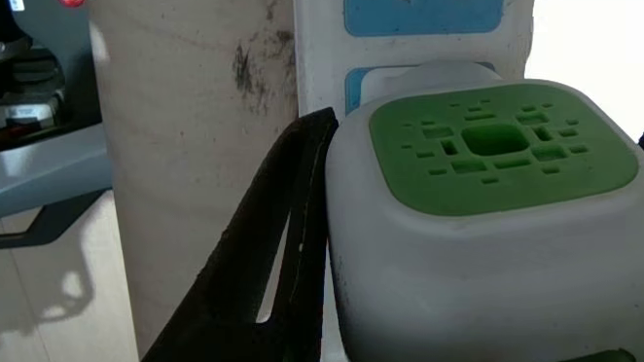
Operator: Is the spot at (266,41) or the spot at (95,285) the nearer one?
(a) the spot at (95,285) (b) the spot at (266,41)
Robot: b
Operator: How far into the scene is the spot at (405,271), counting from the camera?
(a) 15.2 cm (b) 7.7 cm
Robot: b
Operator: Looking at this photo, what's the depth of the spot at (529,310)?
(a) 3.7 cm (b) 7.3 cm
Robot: b
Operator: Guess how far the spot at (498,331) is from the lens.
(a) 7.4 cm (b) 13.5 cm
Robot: a
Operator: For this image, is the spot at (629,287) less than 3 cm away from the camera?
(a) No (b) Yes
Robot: a
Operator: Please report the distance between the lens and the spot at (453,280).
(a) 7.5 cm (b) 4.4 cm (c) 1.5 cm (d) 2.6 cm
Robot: a
